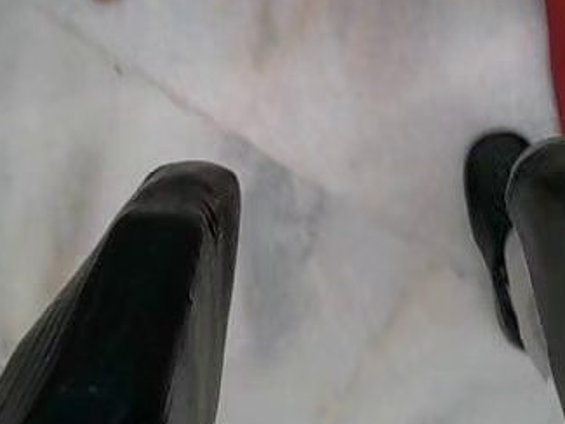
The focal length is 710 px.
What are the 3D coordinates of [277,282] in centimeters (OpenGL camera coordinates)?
(-0.5, -6.5, -67.6)

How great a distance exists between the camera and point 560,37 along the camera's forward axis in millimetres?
561

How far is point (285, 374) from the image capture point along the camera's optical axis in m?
0.69

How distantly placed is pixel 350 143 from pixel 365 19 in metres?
0.11

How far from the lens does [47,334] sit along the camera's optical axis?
0.217ft

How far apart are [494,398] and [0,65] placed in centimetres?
56.5

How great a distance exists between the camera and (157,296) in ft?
0.21

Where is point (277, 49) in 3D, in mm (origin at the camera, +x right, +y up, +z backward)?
(-5, 150, -644)

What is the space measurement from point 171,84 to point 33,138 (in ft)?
0.50

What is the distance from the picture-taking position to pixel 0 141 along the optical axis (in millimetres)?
721

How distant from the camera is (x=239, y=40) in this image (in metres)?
0.65

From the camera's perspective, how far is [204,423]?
0.08 metres

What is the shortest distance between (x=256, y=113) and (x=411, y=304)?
225 mm

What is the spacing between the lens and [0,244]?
29.03 inches

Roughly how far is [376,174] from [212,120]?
162mm

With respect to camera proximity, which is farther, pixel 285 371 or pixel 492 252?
pixel 285 371

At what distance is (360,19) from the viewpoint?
0.62m

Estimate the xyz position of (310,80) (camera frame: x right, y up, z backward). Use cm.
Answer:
(2.5, 12.1, -64.1)

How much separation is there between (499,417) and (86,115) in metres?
0.47

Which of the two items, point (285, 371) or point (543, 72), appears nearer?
point (543, 72)
